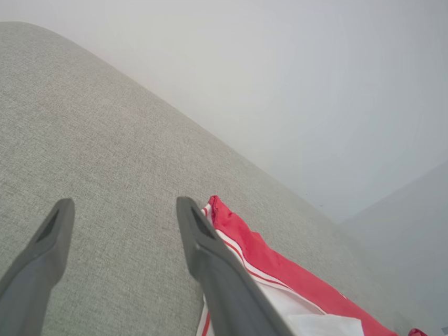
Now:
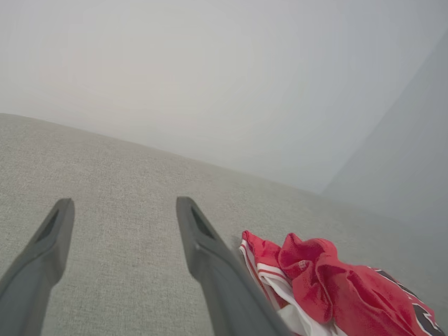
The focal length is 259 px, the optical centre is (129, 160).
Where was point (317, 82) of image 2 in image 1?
[383, 113]
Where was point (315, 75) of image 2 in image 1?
[383, 106]
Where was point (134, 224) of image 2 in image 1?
[170, 187]
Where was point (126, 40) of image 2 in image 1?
out of view
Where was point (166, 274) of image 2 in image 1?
hidden
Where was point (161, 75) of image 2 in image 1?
[227, 50]
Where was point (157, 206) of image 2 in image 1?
[194, 178]
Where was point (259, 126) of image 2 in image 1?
[303, 139]
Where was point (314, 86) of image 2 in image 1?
[377, 117]
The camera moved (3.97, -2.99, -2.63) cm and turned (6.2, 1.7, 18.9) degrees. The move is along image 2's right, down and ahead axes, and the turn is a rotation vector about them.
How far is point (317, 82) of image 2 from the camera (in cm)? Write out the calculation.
Same point in image 1: (383, 113)
Lens distortion: too large to triangulate
Depth ≈ 62.7 cm
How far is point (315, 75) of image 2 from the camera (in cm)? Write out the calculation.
Same point in image 1: (383, 106)
Lens distortion: too large to triangulate
Depth ≈ 61.8 cm
